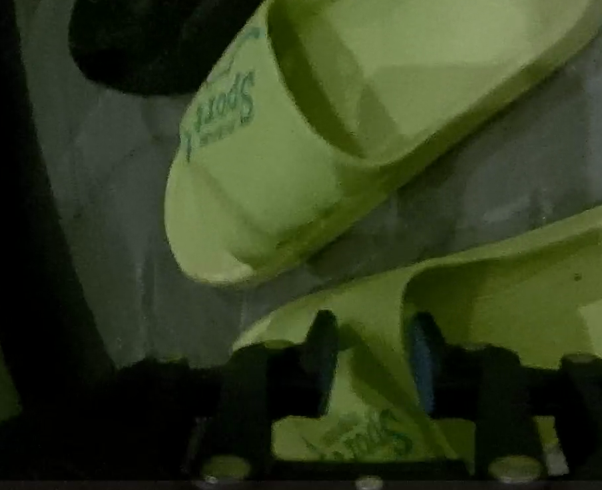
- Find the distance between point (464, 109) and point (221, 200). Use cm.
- 10 cm
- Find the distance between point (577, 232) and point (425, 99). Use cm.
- 8 cm
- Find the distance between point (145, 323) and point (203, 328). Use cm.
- 5 cm
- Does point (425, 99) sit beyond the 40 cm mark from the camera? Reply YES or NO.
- NO
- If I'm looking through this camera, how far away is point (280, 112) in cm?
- 16 cm
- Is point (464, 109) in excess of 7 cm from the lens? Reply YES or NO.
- YES
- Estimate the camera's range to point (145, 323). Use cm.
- 31 cm
